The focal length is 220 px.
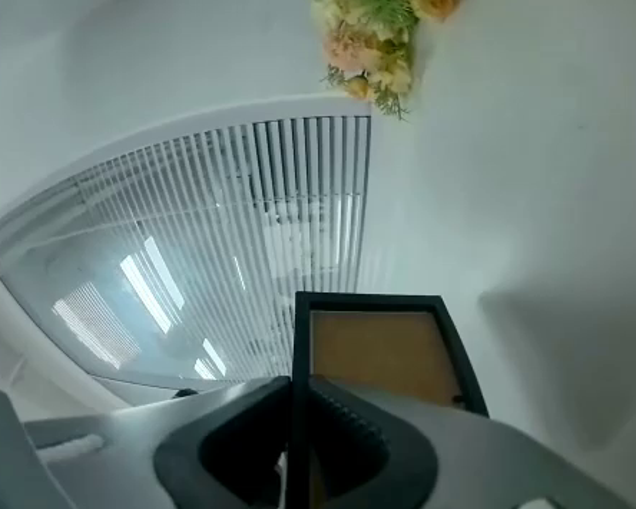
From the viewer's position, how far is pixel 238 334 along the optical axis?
675 mm

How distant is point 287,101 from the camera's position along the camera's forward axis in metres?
0.337

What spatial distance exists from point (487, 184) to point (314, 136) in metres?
0.323

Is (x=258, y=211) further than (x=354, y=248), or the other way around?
(x=354, y=248)

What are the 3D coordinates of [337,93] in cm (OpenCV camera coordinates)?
(3.7, -27.8, 33.1)

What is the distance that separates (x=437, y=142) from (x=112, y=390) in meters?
2.152

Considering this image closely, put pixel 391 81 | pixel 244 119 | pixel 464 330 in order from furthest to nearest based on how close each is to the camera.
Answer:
pixel 244 119
pixel 391 81
pixel 464 330

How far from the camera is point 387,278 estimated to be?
1.115 ft

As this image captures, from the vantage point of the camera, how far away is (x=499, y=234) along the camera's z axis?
12.1 centimetres

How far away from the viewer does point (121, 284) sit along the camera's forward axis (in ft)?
1.711

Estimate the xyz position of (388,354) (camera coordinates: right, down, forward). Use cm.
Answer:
(4.1, 5.6, 11.2)

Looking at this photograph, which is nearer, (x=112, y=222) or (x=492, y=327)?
(x=492, y=327)

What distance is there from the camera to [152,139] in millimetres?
343

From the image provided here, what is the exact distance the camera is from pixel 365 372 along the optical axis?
0.107 m

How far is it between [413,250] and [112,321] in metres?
1.021

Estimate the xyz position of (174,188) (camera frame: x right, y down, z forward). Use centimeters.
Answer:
(-31.0, -14.8, 40.5)

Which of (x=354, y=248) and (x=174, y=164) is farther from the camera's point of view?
(x=354, y=248)

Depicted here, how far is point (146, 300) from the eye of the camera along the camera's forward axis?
1.851ft

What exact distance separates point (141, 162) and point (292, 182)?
13.36 inches

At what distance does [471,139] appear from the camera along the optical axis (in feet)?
0.438

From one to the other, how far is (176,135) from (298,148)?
0.245 meters

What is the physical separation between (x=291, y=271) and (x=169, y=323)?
48.9 cm

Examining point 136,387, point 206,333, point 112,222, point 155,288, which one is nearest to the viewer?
point 112,222
